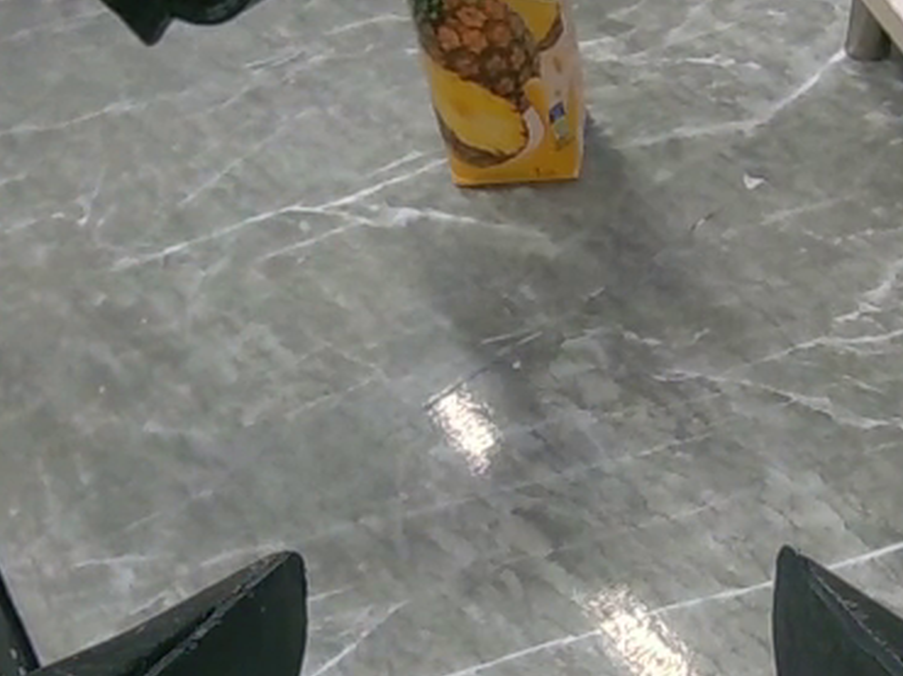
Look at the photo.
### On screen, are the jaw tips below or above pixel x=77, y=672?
above

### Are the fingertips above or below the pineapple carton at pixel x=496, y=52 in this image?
below

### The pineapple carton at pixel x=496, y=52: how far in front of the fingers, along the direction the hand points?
33.4 centimeters

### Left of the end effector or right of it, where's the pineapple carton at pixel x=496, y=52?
left

